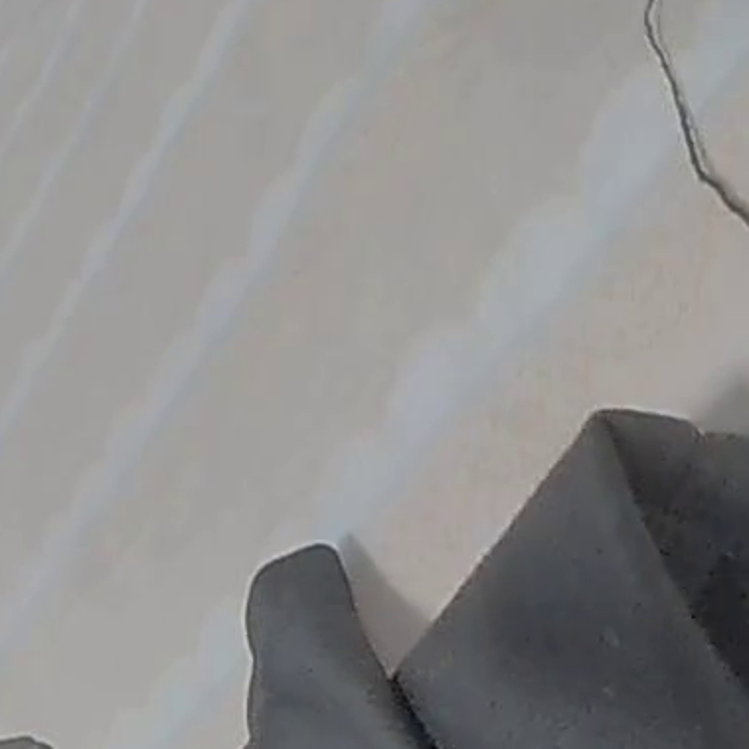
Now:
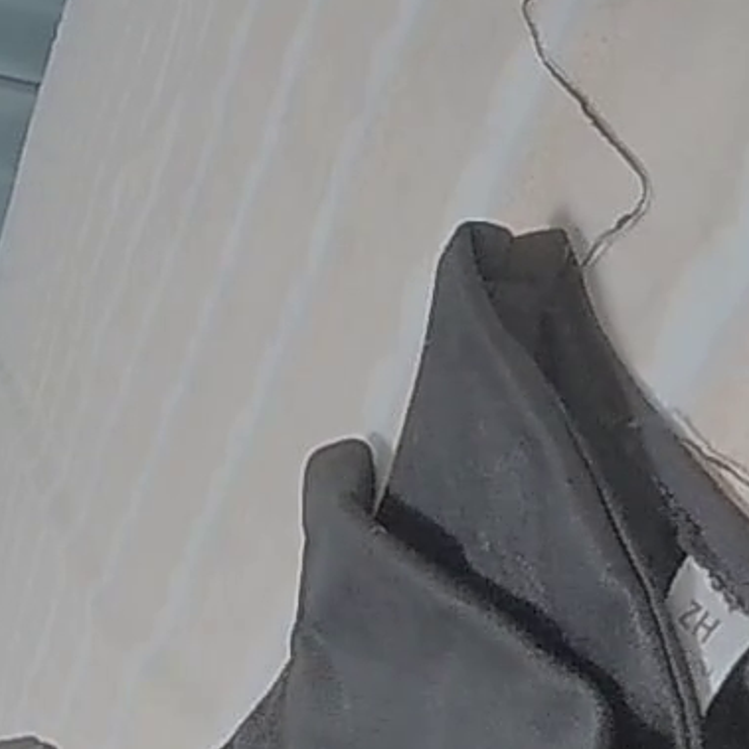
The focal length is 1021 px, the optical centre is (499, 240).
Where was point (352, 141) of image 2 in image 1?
[340, 108]
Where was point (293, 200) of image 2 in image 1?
[239, 159]
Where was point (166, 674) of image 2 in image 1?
[2, 688]
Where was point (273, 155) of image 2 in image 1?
[216, 87]
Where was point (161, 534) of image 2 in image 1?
[14, 517]
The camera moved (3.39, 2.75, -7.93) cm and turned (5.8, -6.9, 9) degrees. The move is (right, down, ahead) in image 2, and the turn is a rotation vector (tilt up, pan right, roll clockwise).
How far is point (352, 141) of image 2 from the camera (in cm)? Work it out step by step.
In image 1: (340, 108)
Lens distortion: small
Without the rotation = (340, 108) rotated by (-5.8, 6.9, -9) degrees = (454, 229)
Parallax in x = 454 - 352 = 102 px
Pixels from centre = 454 - 499 = -45 px
Depth = (focal length × move right - pixels from centre × move ahead) / parallax = (1021 × 3.39 - (-45) × (-7.93)) / 102 = (3461.19 - 356.85) / 102 = 3104.34 / 102 = 30.4 cm
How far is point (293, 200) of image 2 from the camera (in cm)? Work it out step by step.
In image 1: (239, 159)
Lens distortion: small
Without the rotation = (239, 159) rotated by (-5.8, 6.9, -9) degrees = (365, 294)
Parallax in y = 294 - 200 = 94 px
Pixels from centre = 294 - 240 = 54 px
Depth = (focal length × move down - pixels from centre × move ahead) / parallax = (1021 × 2.75 - 54 × (-7.93)) / 94 = (2807.75 - (-428.22)) / 94 = 3235.97 / 94 = 34.4 cm
